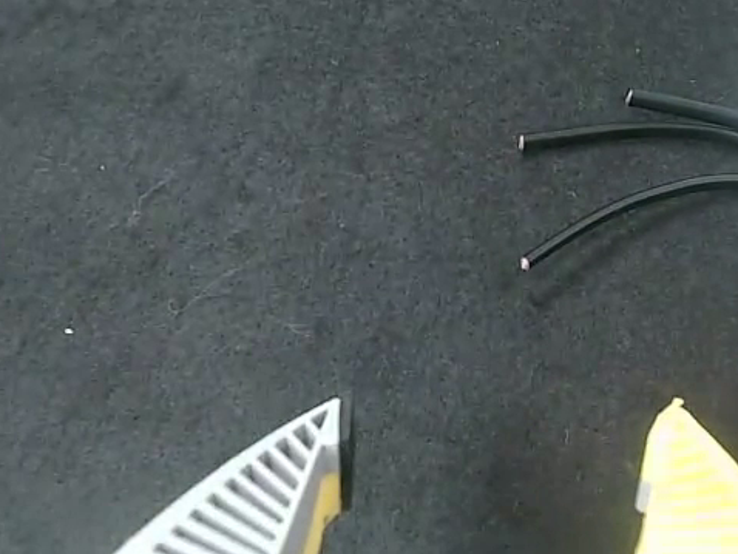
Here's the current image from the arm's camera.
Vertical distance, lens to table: 0.189 meters
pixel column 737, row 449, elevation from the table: 0.000 meters
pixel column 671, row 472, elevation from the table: 0.072 meters
